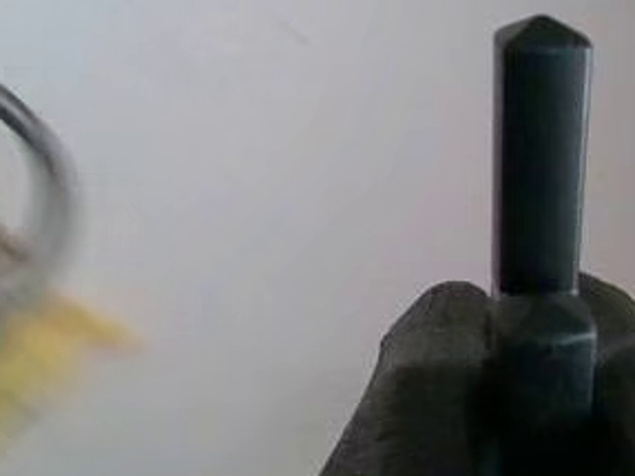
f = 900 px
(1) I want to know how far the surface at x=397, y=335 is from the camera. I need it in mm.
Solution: around 85 mm
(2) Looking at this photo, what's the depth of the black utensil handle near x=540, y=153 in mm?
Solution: around 75 mm
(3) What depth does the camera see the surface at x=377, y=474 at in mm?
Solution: around 65 mm
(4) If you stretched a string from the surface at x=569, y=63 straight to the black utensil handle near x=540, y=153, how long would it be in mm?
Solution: around 8 mm
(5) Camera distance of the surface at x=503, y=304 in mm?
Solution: around 78 mm
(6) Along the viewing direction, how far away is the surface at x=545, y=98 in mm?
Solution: around 73 mm
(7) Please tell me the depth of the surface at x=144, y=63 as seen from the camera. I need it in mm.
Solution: around 636 mm
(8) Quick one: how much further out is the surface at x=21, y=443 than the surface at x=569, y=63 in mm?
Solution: around 537 mm
